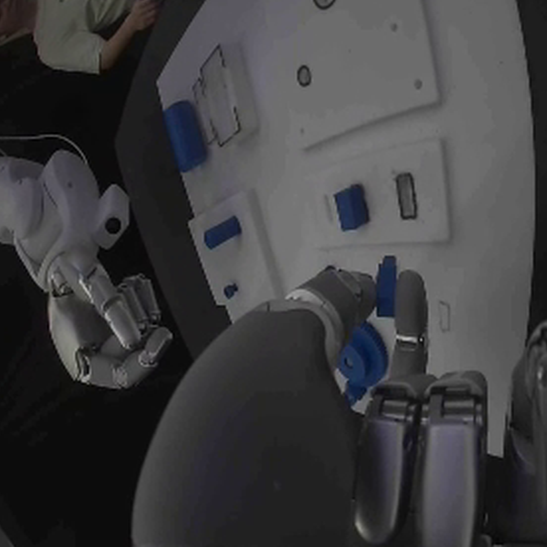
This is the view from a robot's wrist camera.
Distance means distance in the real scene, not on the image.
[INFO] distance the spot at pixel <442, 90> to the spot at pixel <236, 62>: 7 inches
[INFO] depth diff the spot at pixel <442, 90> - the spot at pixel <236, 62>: -4 inches
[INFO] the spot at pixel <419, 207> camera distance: 6 inches
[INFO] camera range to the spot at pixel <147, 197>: 21 inches
